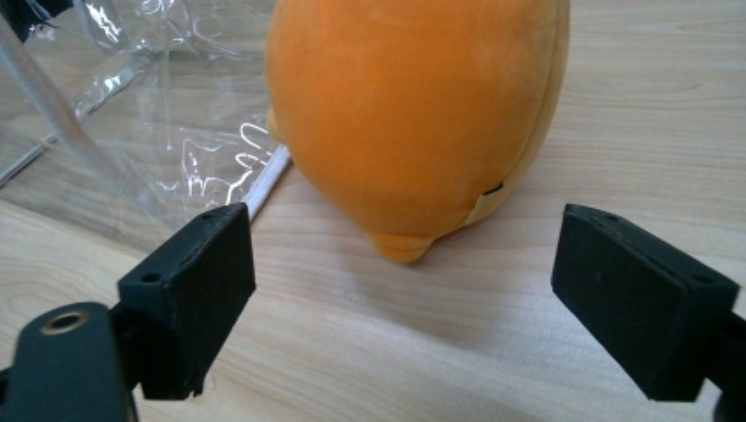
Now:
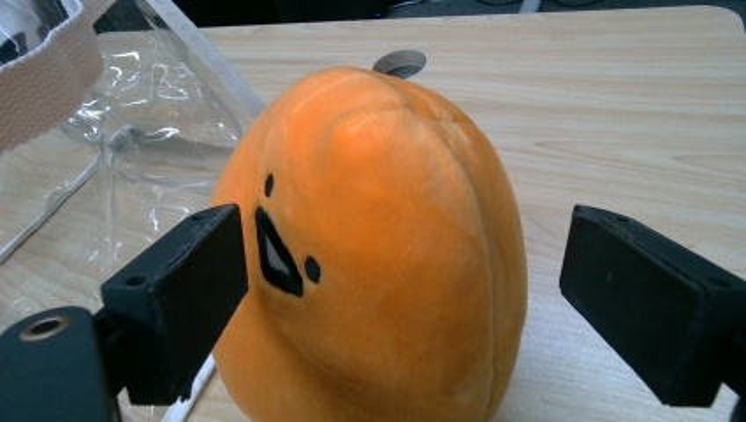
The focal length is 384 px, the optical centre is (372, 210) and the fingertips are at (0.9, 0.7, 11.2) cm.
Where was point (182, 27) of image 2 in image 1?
out of view
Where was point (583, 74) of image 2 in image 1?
out of view
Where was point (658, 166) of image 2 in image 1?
[665, 34]
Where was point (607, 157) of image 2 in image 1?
[617, 32]
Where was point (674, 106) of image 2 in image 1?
out of view
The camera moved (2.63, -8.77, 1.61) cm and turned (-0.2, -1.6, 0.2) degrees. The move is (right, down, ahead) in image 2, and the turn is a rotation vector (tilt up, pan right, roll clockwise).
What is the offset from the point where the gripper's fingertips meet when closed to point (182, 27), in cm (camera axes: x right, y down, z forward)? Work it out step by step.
Same point in image 1: out of view, so can't triangulate
Estimated depth ≈ 19.3 cm
Right of the camera ≈ -9.7 cm
Down from the camera ≈ -9.3 cm
Offset = (right, down, depth) - fingertips = (-9.7, -9.3, 19.3) - (0.9, 0.7, 11.2) = (-10.6, -10.0, 8.1) cm
Is that point where the fingertips would close? no
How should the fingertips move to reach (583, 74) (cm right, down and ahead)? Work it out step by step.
Same point in image 1: out of view, so can't triangulate
Estimated depth ≈ 28.2 cm
Right of the camera ≈ 15.7 cm
Down from the camera ≈ -10.1 cm
Offset = (right, down, depth) - fingertips = (15.7, -10.1, 28.2) - (0.9, 0.7, 11.2) = (14.8, -10.8, 17.0) cm
Is that point where the fingertips would close? no
